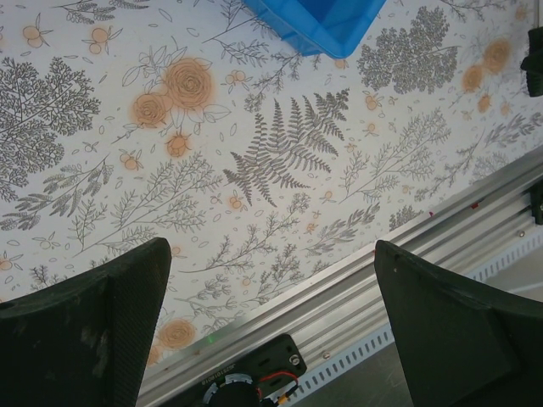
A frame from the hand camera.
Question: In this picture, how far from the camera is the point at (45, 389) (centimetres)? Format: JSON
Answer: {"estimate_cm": 6.8}

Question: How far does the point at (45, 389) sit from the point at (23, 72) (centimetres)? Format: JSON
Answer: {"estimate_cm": 28.0}

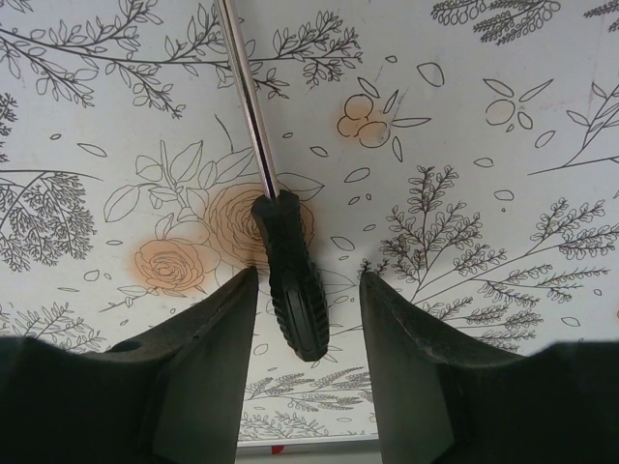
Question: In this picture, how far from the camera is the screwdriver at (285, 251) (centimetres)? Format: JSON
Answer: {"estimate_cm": 12.7}

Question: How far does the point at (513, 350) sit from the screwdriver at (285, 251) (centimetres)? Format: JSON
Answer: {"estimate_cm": 12.0}

